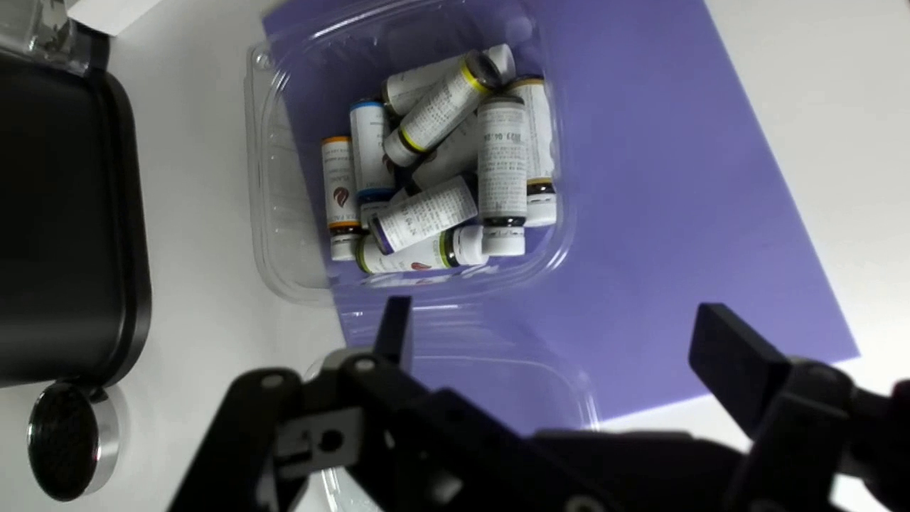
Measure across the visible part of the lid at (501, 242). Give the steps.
Physical size ~ 2.1 cm
Edge pixels: (483, 242), (525, 242)
Apparent size = 525 - 483 = 42 px
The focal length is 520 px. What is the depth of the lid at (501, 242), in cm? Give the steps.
Depth = focal length * physical size / apparent size = 520 * 2.1 / 42 = 26.0 cm
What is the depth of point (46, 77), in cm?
43.1
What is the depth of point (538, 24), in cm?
29.5
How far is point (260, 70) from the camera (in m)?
0.381
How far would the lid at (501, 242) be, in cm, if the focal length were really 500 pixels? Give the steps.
Depth = focal length * physical size / apparent size = 500 * 2.1 / 42 = 25.0 cm
